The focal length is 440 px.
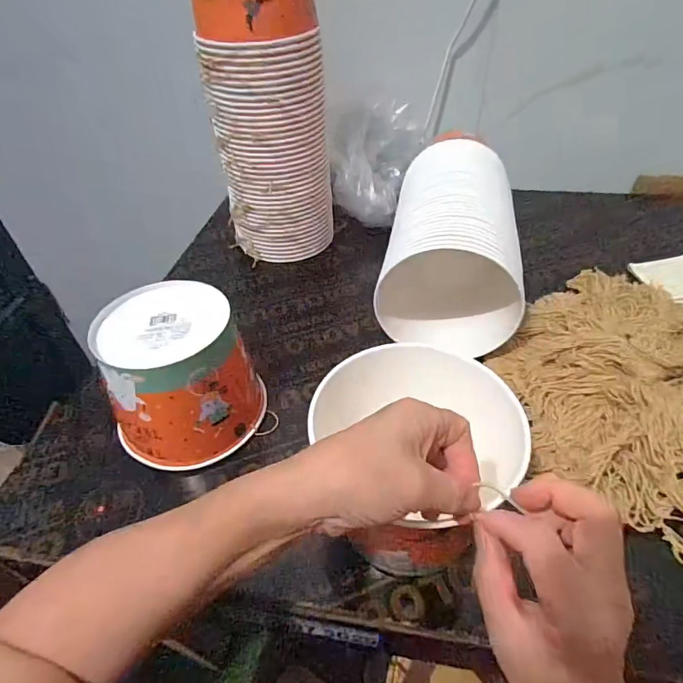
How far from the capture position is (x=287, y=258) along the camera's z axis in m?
0.72

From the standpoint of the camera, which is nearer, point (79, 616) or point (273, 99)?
point (79, 616)

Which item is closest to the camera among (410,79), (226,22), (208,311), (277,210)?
(208,311)

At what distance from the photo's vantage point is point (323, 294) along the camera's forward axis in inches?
25.96

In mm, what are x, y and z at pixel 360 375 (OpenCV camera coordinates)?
(16, 29, 367)

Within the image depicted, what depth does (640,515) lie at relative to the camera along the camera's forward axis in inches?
15.69

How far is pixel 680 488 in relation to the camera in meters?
0.41

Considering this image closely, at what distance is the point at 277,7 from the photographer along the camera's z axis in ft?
1.68

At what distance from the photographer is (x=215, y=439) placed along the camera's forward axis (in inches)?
17.50

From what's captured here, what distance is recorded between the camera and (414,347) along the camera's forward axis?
385mm

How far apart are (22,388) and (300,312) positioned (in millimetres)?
332

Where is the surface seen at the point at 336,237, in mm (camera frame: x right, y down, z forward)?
(-9, -181, 769)

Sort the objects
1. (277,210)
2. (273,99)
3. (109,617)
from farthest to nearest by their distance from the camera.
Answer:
(277,210) > (273,99) > (109,617)

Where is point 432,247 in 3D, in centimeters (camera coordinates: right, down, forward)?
(10.1, -10.5, 49.3)

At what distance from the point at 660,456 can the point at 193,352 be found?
446 millimetres

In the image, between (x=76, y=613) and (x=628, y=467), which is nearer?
(x=76, y=613)

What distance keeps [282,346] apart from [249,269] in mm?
203

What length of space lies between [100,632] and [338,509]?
150 mm

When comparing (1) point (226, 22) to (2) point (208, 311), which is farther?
(1) point (226, 22)

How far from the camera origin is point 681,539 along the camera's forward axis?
389 mm

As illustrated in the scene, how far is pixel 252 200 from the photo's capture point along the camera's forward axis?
0.65m

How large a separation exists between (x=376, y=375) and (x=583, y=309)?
1.164 feet

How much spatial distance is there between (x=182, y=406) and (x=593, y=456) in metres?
0.39
